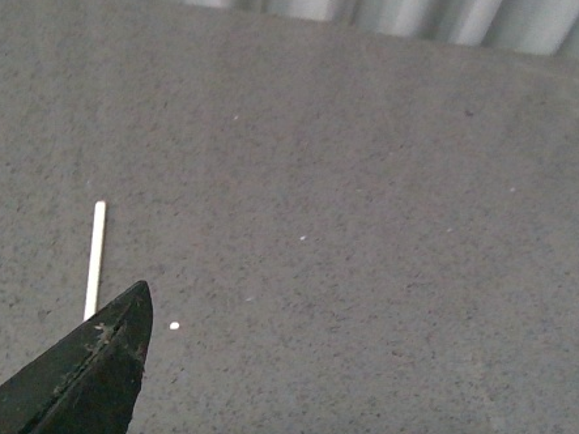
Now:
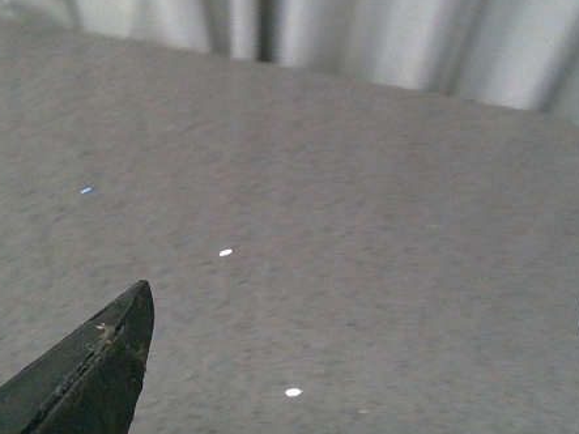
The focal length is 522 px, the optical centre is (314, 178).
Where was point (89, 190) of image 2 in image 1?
out of view
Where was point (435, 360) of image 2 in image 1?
[244, 220]
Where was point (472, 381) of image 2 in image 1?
[277, 232]
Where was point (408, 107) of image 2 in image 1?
[217, 21]
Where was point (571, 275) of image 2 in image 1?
[365, 143]
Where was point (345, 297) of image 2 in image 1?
[157, 181]
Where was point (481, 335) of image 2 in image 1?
[285, 197]
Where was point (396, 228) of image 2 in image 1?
[206, 121]
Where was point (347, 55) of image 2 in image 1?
out of view
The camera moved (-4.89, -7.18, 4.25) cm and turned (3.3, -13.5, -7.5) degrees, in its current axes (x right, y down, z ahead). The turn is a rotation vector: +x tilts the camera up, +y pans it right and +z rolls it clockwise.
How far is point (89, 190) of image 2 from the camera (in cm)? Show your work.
Same point in image 1: out of view, so can't triangulate
Depth by eye ≈ 43.2 cm
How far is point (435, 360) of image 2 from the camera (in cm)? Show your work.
Same point in image 1: (244, 220)
Lens distortion: small
Corrected for the turn = (244, 220) rotated by (-3.3, 13.5, 7.5) degrees = (360, 249)
Shift in y = 249 - 360 = -111 px
Pixels from centre = 249 - 178 = 71 px
Depth = (focal length * move down - pixels from centre * move ahead) / shift = (522 * (-7.18) - 71 * 4.25) / (-111) = (-3747.96 - 301.75) / (-111) = -4049.71 / (-111) = 36.5 cm
